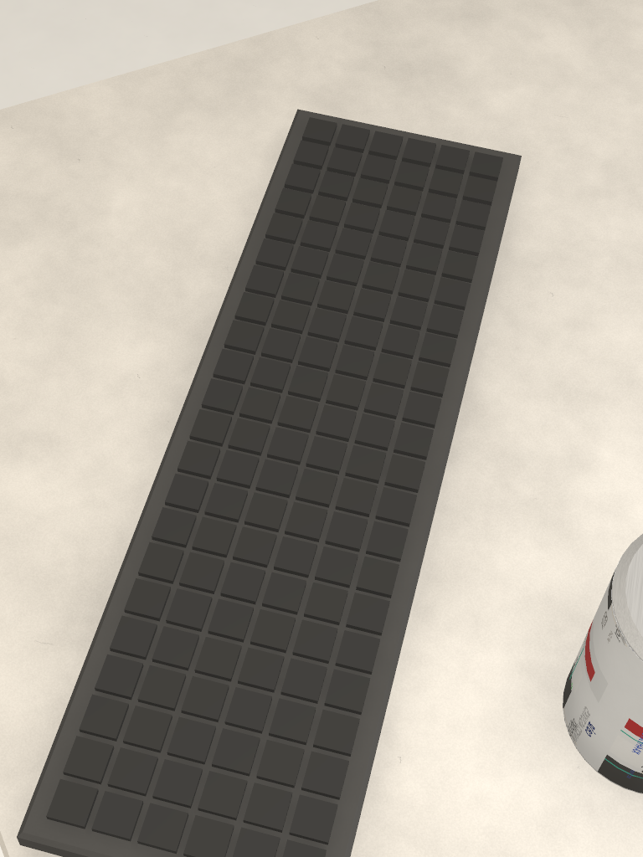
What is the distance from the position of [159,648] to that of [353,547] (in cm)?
9.8

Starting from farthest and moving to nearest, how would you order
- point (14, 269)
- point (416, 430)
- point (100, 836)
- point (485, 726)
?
point (14, 269)
point (416, 430)
point (485, 726)
point (100, 836)

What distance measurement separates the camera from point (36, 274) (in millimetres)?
734

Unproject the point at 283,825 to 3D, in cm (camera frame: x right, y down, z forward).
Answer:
(-1.5, 15.8, 55.6)

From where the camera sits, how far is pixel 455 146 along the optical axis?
780mm

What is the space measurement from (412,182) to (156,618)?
29.1 centimetres

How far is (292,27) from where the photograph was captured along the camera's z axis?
852 millimetres

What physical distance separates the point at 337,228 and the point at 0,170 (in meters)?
0.19

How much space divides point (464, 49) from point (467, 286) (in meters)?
0.20

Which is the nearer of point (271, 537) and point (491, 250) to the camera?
point (271, 537)

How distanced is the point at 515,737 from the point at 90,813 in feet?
0.60

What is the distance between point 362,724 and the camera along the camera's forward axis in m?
0.58

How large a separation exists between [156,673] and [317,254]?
0.25 meters

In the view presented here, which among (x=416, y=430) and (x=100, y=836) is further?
(x=416, y=430)

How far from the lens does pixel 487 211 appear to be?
0.75 metres

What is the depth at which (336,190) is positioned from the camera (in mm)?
753

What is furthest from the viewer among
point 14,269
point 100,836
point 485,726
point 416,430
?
point 14,269

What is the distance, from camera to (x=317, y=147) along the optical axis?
2.529 ft

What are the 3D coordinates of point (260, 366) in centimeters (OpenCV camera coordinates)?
(-3.0, -3.1, 68.4)

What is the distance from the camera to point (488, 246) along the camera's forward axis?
2.423ft

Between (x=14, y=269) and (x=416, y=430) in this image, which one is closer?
(x=416, y=430)

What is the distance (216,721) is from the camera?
58.1cm

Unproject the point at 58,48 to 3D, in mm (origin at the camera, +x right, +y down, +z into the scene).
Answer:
(-346, -500, 1831)
